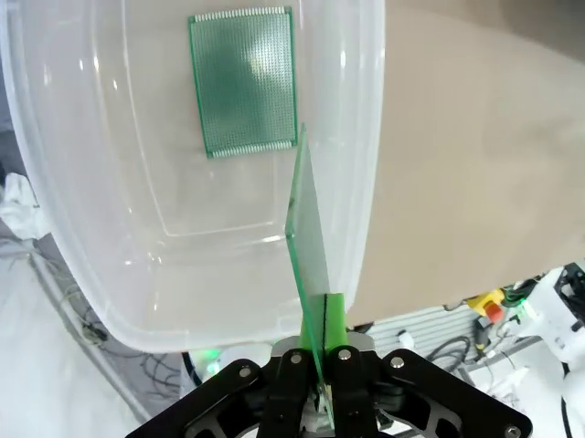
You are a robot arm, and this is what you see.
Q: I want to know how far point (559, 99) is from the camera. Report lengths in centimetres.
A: around 31.2 cm
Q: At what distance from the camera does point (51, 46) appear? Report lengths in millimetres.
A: around 157 mm
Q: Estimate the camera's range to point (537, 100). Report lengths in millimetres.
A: around 308 mm
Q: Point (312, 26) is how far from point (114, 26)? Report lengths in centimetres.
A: around 15.8 cm
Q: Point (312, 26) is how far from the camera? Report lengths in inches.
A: around 9.2 in
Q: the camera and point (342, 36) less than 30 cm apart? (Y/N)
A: Y
